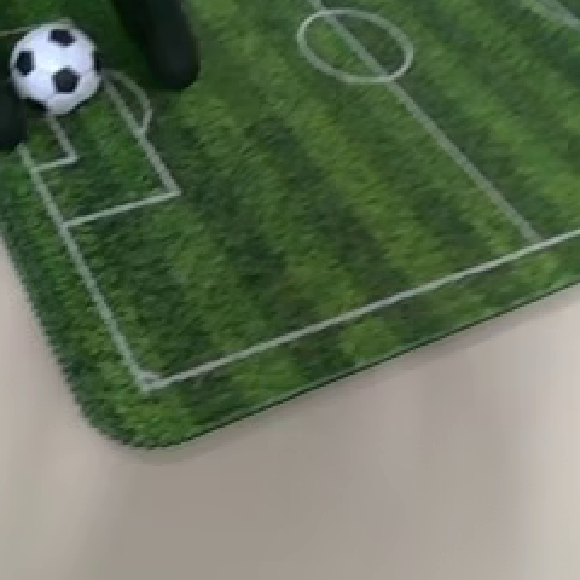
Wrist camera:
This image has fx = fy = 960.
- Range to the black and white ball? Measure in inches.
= 10
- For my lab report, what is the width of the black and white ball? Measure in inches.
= 1
